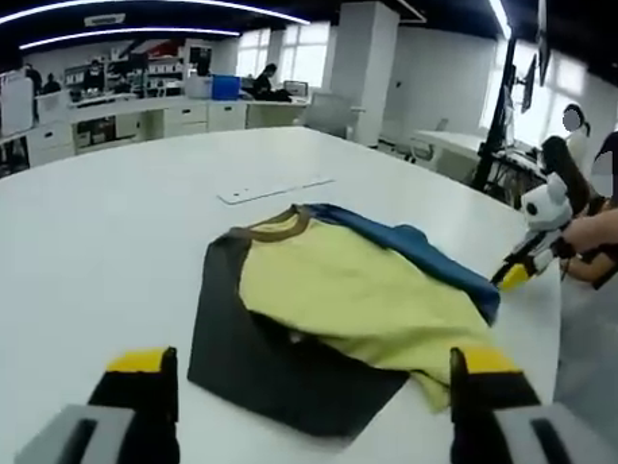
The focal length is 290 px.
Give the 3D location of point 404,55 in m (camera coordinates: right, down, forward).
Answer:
(1.699, -3.160, 4.193)

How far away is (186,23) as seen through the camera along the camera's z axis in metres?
4.715

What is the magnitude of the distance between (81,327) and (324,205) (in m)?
0.424

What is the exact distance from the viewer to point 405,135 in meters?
4.683

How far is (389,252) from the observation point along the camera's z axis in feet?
1.345

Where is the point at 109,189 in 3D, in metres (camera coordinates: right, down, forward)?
(-0.432, -0.093, 0.503)

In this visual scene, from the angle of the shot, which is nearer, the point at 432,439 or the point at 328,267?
the point at 432,439

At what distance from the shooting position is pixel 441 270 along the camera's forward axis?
0.366 metres

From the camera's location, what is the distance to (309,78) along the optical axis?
16.934ft

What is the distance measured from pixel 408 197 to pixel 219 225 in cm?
44.5

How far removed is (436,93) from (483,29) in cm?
152.2

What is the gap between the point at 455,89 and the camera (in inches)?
151.26

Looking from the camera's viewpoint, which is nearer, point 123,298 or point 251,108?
point 123,298

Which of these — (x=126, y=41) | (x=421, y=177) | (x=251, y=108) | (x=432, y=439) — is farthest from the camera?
(x=126, y=41)

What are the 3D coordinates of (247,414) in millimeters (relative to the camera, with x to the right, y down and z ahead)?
(-48, 143, 187)

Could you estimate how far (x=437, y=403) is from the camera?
19.9 centimetres

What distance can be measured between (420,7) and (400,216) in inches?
184.97

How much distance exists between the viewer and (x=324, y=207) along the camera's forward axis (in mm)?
507

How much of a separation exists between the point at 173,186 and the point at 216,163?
0.175 meters

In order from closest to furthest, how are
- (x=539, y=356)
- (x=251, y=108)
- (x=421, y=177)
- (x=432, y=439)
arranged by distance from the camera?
(x=432, y=439) → (x=539, y=356) → (x=421, y=177) → (x=251, y=108)

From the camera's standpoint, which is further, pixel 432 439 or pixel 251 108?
pixel 251 108

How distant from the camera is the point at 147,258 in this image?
336 millimetres

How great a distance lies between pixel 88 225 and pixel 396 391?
0.503 meters
